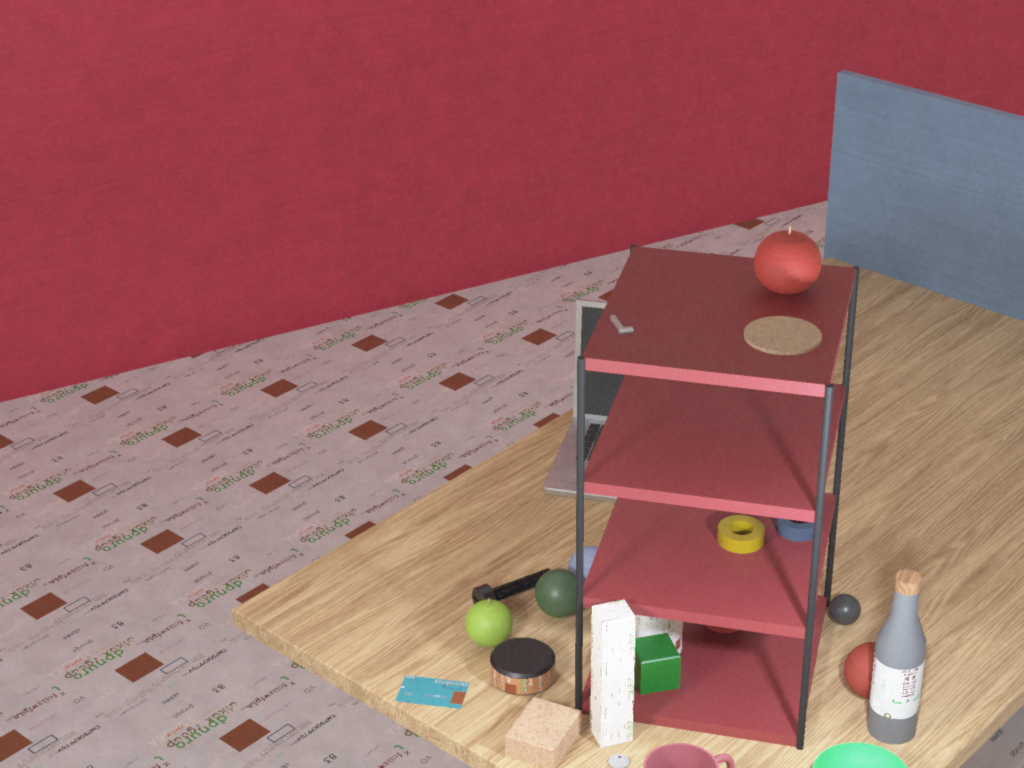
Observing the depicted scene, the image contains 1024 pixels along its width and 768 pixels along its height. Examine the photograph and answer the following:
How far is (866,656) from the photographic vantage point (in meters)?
2.372

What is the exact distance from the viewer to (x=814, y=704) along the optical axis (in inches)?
94.22

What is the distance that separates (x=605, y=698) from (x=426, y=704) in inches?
9.85

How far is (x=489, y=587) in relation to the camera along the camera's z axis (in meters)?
2.558

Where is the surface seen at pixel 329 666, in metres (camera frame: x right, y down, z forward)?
(-0.239, 0.371, 2.474)

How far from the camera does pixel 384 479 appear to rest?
4300 mm

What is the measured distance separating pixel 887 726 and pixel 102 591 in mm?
2083

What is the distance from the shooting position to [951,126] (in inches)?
128.07

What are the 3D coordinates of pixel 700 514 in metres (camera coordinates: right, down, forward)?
(0.245, 0.170, 2.449)

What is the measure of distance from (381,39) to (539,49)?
46.0 centimetres

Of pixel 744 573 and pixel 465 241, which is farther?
pixel 465 241

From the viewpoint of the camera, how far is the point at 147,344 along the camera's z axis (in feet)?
15.591

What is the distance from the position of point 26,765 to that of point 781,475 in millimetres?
1826

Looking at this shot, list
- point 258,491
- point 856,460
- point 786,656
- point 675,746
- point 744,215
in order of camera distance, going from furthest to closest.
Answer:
point 744,215, point 258,491, point 856,460, point 786,656, point 675,746

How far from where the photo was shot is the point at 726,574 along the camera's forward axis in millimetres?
2331

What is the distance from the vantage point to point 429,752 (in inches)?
136.79

